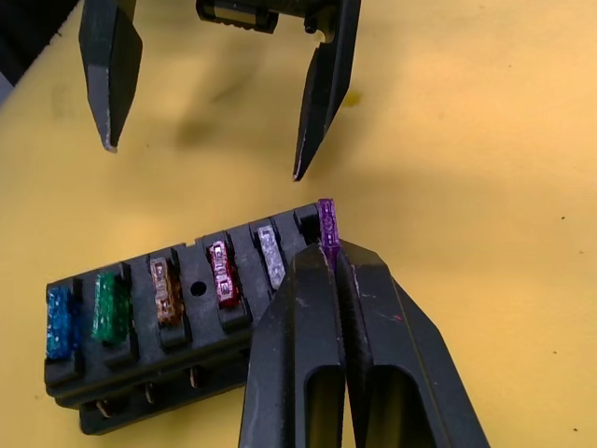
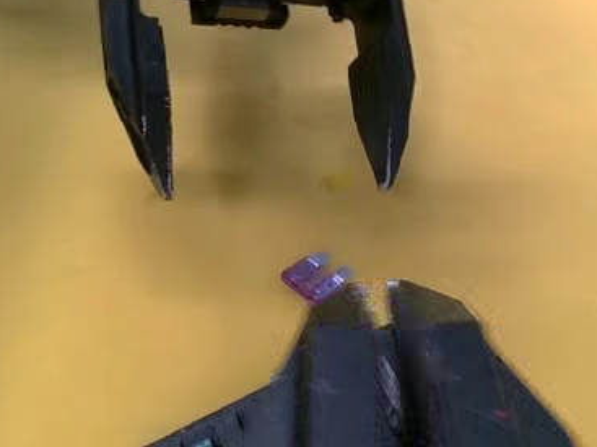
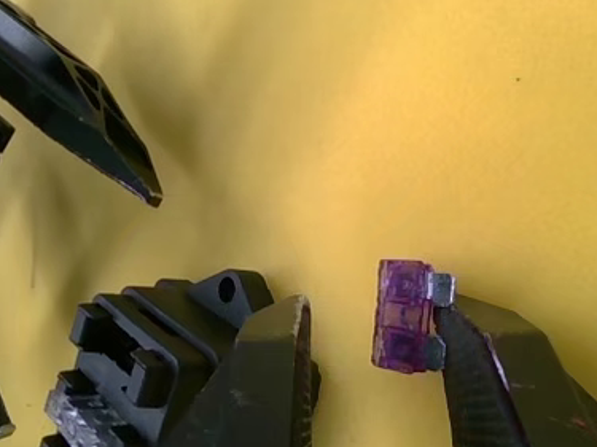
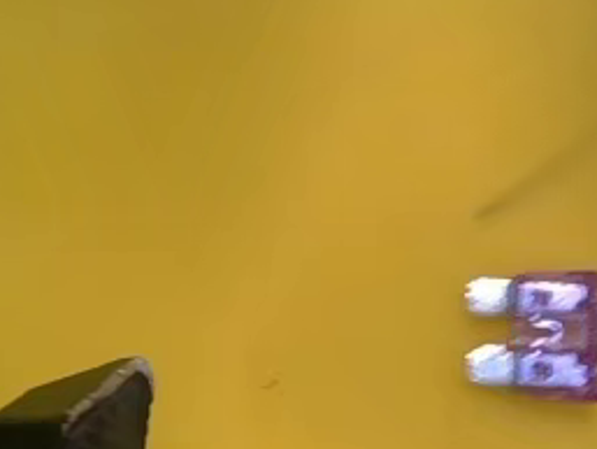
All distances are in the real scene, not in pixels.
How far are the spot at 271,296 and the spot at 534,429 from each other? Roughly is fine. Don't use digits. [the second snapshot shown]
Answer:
six inches
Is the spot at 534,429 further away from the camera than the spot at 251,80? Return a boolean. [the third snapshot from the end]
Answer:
false
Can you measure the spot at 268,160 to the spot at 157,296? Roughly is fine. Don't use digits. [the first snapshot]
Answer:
three inches
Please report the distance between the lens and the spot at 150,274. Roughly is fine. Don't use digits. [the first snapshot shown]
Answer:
five inches
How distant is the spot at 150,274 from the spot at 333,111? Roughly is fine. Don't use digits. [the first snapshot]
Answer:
four inches
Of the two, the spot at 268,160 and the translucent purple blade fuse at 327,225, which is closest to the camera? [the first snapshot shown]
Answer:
the translucent purple blade fuse at 327,225
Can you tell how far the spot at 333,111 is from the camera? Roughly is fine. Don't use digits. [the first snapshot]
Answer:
six inches
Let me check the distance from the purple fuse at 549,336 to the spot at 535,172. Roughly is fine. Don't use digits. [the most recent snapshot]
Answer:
one inch
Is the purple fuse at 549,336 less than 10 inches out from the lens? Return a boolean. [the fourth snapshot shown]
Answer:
true
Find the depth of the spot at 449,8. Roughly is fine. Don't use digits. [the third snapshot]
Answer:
four inches
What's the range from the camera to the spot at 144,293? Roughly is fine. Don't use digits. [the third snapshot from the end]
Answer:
eight inches
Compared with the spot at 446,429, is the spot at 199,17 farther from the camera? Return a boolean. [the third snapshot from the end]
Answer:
true
